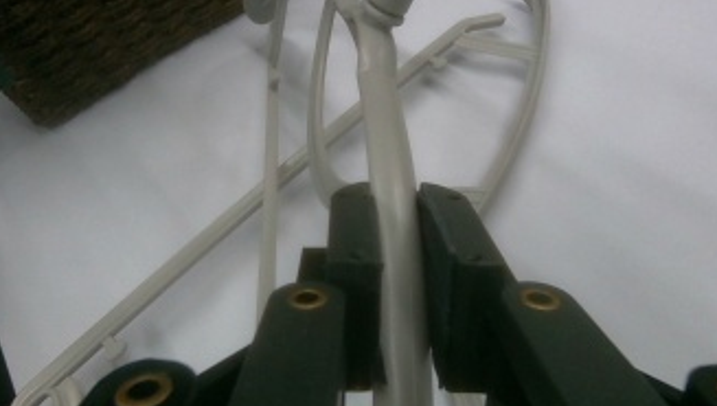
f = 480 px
Along the camera's viewing axis, the spot at x=647, y=187 is 24 cm out.
Looking at the spot at x=536, y=156 and the spot at x=549, y=345, what sits nearer the lens is the spot at x=549, y=345.
The spot at x=84, y=358 lies at roughly 21 cm from the camera.
In the depth comparison of the spot at x=448, y=312 and the spot at x=612, y=312, the closer one is the spot at x=448, y=312.
